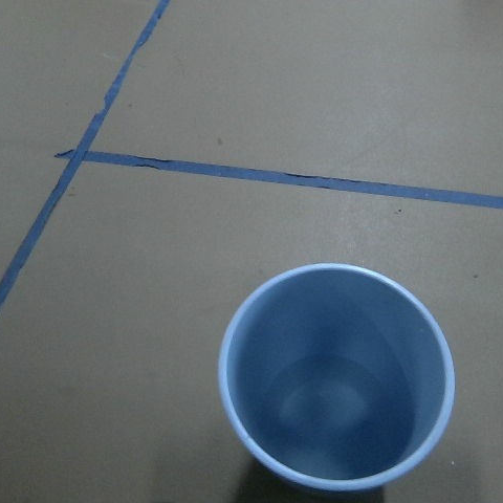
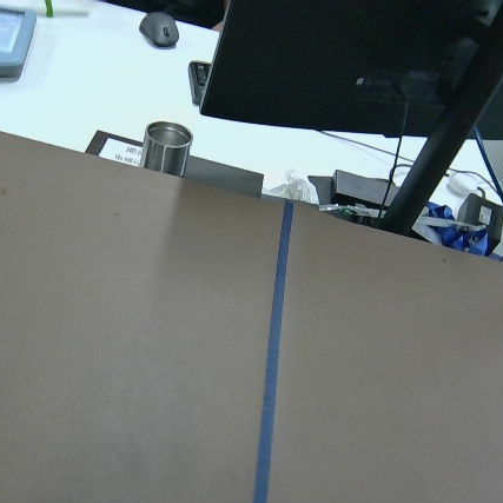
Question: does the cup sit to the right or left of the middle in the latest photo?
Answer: left

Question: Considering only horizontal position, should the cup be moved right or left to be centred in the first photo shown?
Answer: left

